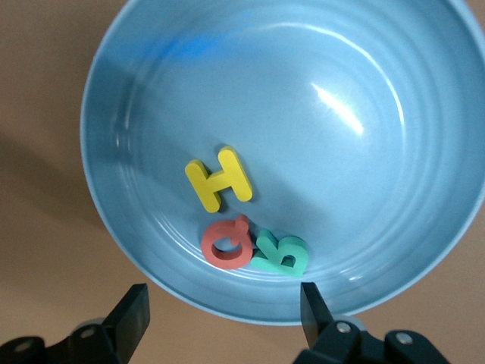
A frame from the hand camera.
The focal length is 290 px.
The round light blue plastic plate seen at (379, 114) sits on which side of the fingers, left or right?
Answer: That's right.
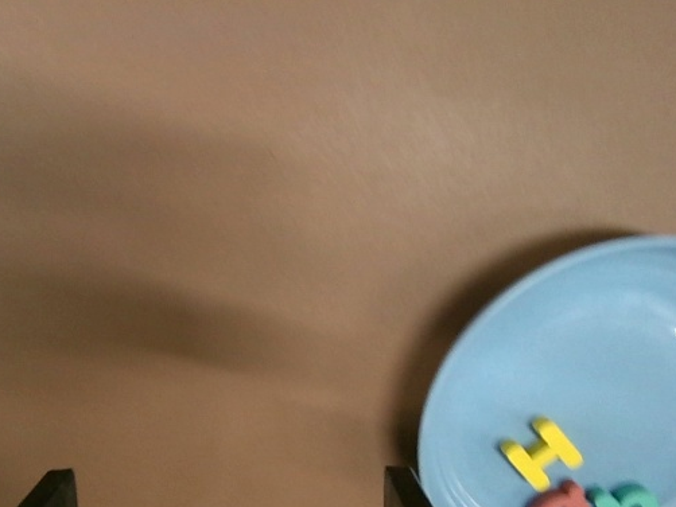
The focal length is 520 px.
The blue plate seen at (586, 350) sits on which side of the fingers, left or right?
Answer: That's right.
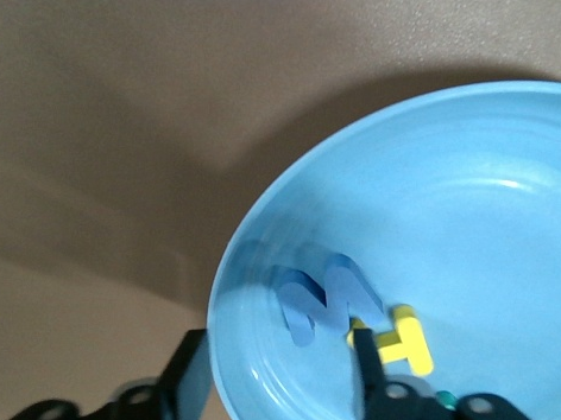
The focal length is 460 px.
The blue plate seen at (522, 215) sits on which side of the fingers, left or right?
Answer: That's right.
